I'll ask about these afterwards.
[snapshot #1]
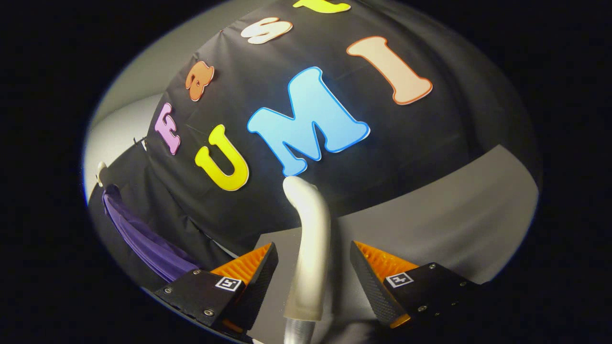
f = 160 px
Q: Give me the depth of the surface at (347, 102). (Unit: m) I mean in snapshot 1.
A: 0.387 m
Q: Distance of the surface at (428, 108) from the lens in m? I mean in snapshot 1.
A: 0.310 m
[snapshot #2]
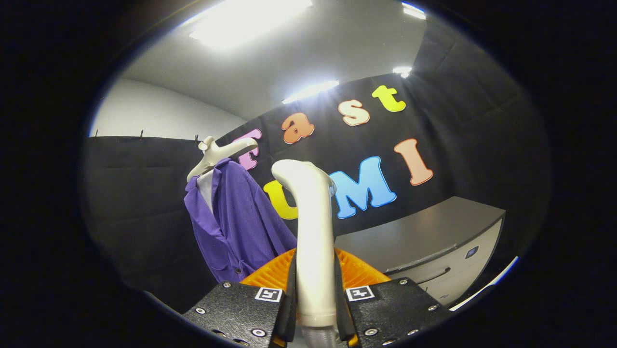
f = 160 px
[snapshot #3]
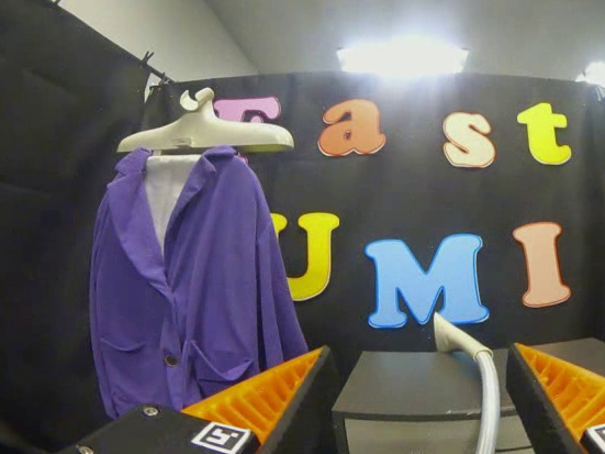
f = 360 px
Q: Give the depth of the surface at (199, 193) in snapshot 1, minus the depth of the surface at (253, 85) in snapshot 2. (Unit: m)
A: -1.273 m
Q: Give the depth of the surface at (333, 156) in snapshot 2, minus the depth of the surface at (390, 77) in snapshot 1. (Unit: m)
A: 0.613 m
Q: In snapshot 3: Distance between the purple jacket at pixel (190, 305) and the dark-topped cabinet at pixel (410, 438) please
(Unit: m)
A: 0.365 m
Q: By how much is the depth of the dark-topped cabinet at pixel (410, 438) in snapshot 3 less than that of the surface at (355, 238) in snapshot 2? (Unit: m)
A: 0.122 m
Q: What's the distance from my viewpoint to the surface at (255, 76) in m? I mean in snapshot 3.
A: 1.286 m
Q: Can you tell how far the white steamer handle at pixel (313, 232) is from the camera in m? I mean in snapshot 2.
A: 0.117 m
